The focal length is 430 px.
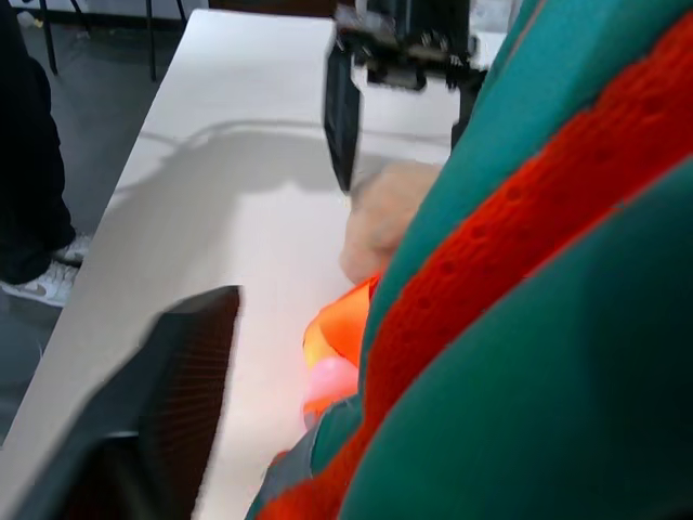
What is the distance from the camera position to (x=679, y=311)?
2.03 inches

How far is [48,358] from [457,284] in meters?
0.283

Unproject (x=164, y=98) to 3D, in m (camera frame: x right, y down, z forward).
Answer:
(-0.186, -0.170, 0.445)

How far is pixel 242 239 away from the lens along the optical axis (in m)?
0.331

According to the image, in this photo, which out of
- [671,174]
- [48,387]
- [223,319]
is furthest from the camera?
[48,387]

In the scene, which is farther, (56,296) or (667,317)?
(56,296)

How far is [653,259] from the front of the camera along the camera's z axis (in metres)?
0.051

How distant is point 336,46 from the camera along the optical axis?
0.216m

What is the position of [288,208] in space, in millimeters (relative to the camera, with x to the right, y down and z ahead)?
(-44, -43, 355)

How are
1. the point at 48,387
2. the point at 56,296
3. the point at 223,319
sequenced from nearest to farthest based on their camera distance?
the point at 223,319 < the point at 48,387 < the point at 56,296

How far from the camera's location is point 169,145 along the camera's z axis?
39.7 cm

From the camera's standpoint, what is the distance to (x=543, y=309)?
0.057 m

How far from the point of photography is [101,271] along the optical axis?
0.301 meters

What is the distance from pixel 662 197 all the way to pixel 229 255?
29.6 centimetres

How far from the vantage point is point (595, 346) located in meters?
0.055

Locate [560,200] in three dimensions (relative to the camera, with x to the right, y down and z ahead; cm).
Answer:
(2.9, -0.8, 5.6)

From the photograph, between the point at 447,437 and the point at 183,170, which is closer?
the point at 447,437

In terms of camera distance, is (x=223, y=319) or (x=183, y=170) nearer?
(x=223, y=319)

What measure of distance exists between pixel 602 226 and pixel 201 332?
0.066m

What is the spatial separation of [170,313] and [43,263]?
1.024 m

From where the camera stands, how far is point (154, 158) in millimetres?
382

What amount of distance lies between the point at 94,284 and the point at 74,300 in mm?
16
